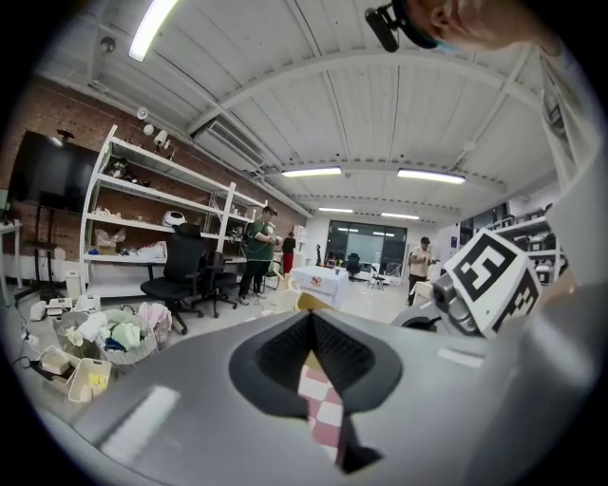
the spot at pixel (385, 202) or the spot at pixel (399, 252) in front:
the spot at pixel (385, 202)
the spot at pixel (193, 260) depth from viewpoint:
1.39 m
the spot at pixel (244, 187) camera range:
3.03 m
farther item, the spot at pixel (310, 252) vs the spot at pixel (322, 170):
the spot at pixel (310, 252)
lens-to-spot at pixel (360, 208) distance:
4.42 m
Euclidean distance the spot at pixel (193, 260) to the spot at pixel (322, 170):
2.31 m
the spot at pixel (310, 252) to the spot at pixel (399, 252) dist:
3.27 m
